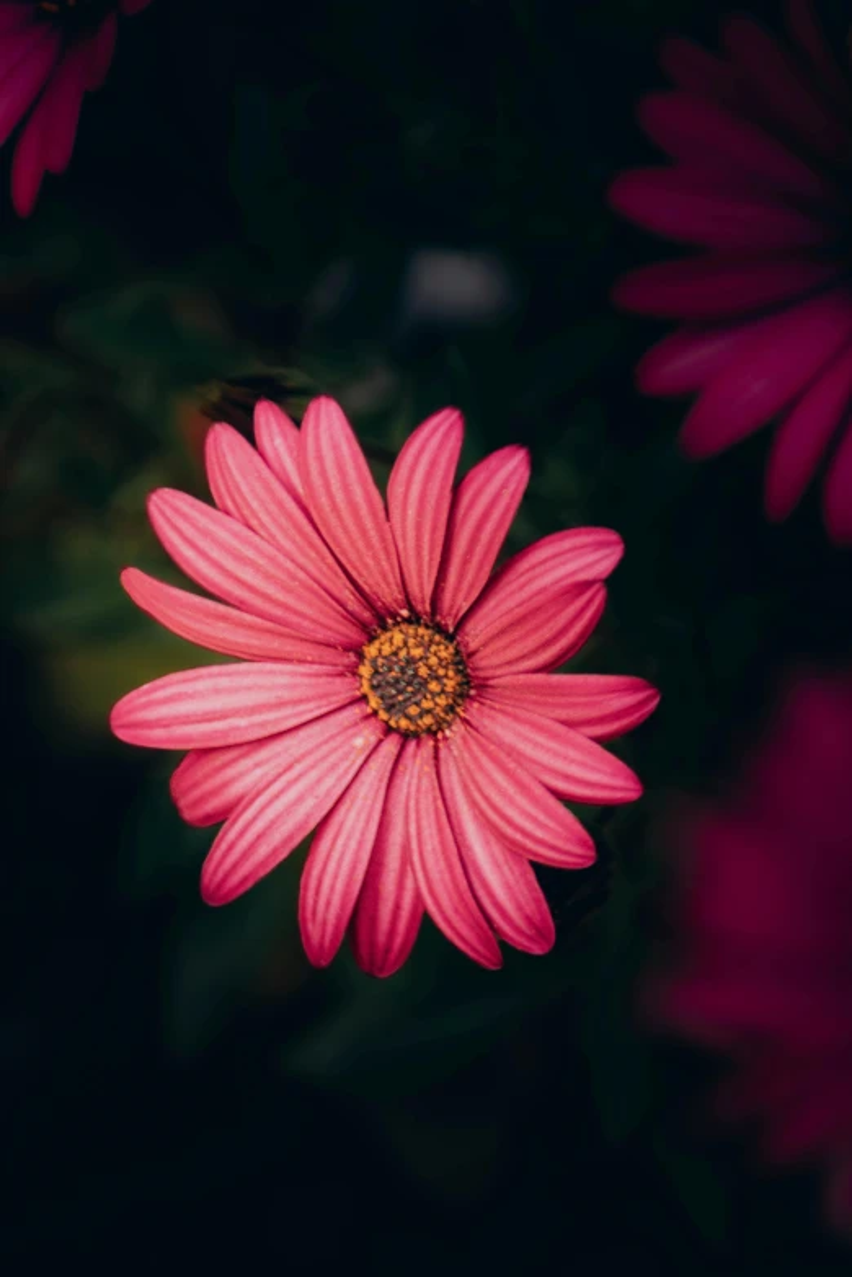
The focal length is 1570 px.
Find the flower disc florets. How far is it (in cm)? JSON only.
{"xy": [413, 677], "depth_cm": 17.2}
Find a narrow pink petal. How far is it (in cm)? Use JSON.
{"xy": [227, 705], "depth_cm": 16.1}
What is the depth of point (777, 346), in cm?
15.8
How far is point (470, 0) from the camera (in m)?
0.19
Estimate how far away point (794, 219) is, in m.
0.16
